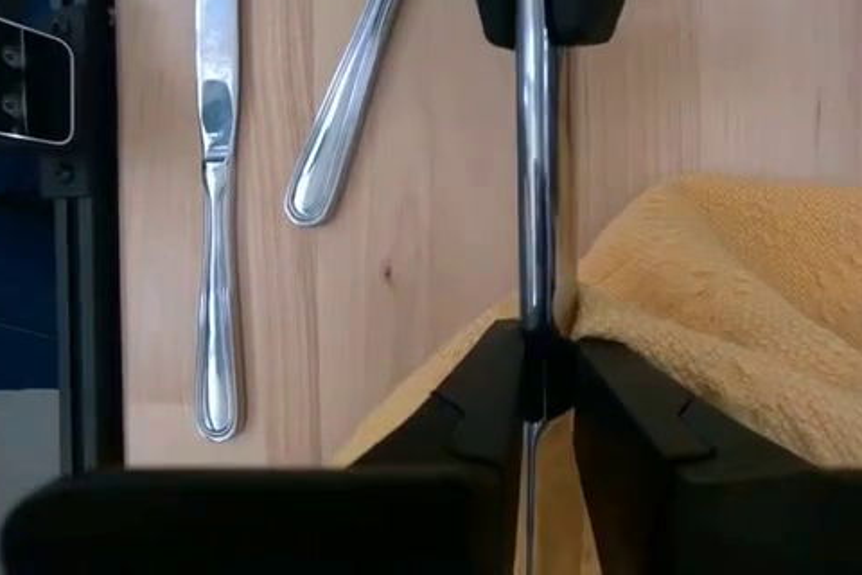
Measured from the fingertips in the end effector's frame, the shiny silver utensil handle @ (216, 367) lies 11.9 cm left, 6.9 cm down and 10.2 cm forward.
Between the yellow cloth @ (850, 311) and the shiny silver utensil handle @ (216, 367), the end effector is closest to the yellow cloth.
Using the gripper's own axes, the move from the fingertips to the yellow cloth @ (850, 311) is 9.6 cm right, 2.2 cm down and 5.9 cm forward.
